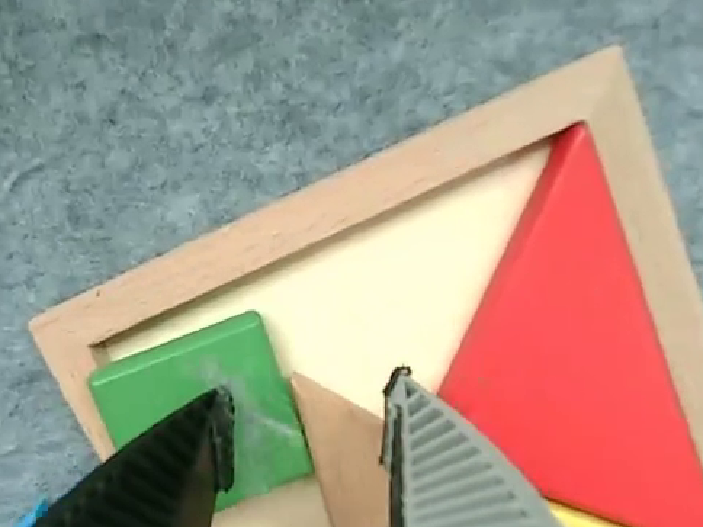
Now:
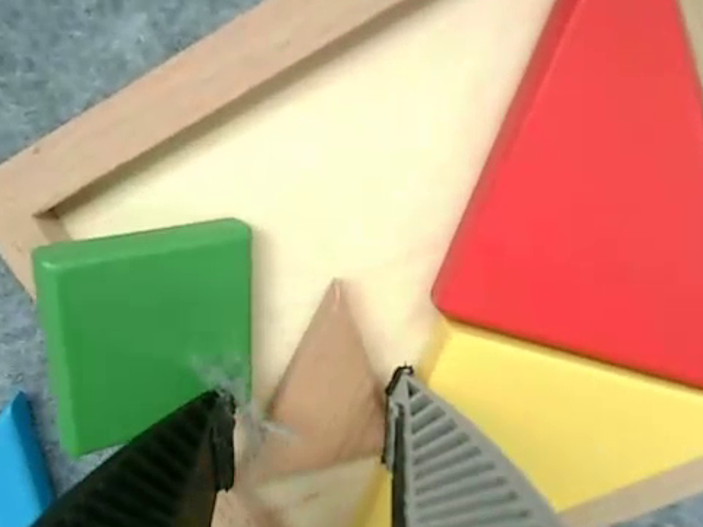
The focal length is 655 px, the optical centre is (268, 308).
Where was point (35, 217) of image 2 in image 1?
[89, 347]
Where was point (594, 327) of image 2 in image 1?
[560, 477]
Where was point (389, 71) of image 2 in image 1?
[389, 252]
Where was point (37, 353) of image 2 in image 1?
[64, 465]
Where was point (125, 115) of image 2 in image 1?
[175, 271]
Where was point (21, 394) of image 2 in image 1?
[44, 501]
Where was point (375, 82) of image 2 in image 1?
[378, 259]
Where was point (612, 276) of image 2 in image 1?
[573, 433]
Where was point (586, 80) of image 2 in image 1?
[546, 273]
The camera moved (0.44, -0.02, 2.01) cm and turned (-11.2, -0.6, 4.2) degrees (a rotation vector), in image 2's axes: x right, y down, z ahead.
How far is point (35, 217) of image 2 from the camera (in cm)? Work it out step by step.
Same point in image 1: (89, 347)
Lens distortion: small
With the camera's turn undone = (89, 347) rotated by (11.2, 0.6, -4.2) degrees = (94, 231)
Disparity in x = 94 - 35 = 59 px
Pixels from centre = 94 - 268 = -174 px
Depth = (focal length * move right - pixels from centre * move ahead) / disparity = (655 * 0.44 - (-174) * 2.01) / 59 = (288.2 - (-349.74)) / 59 = 637.94 / 59 = 10.8 cm
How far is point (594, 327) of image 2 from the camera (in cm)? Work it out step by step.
Same point in image 1: (560, 477)
Lens distortion: small
With the camera's turn undone = (560, 477) rotated by (11.2, 0.6, -4.2) degrees = (567, 325)
Disparity in x = 567 - 594 = -27 px
Pixels from centre = 567 - 268 = 299 px
Depth = (focal length * move right - pixels from centre * move ahead) / disparity = (655 * 0.44 - 299 * 2.01) / (-27) = (288.2 - 600.99) / (-27) = -312.79 / (-27) = 11.6 cm
